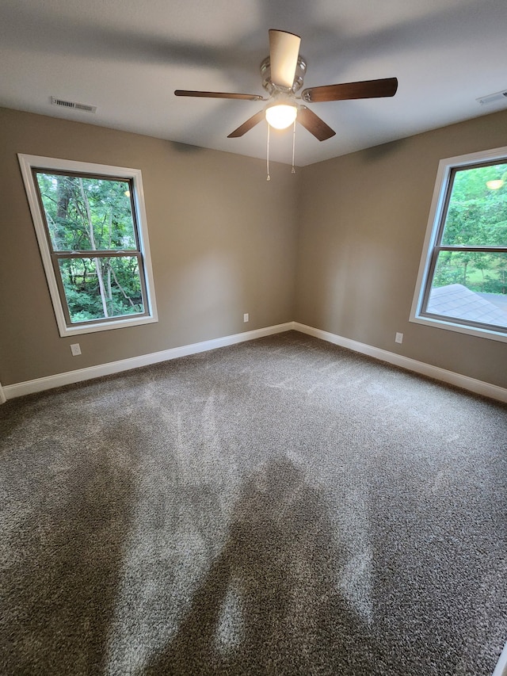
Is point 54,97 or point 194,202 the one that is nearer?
point 54,97

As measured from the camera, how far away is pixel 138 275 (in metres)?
3.12

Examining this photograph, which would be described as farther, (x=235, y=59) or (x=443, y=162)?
(x=443, y=162)

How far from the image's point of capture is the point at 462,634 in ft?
3.47

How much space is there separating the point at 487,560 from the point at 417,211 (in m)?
2.93

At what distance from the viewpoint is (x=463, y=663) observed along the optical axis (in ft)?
3.22

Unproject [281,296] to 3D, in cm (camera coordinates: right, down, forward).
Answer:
(45, -66, 438)

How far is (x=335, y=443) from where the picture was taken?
2057mm

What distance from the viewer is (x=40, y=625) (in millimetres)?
1076

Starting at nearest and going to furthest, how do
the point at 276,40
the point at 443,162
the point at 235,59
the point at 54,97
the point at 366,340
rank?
the point at 276,40 → the point at 235,59 → the point at 54,97 → the point at 443,162 → the point at 366,340

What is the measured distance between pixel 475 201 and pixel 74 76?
339 cm

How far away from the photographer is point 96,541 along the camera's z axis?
4.53 ft

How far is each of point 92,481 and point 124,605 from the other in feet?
2.63

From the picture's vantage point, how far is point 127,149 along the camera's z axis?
2.71 meters

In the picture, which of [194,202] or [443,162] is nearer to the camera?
[443,162]

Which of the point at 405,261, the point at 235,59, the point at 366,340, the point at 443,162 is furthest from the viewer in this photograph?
the point at 366,340

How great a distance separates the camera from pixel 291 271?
4.37 meters

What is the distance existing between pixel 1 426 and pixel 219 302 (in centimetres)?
250

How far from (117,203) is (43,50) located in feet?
4.41

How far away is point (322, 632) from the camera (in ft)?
3.47

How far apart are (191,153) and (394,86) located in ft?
7.78

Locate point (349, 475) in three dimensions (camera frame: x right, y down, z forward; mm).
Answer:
(627, 898, 1775)

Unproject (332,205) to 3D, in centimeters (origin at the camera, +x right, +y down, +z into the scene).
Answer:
(106, -178, 366)
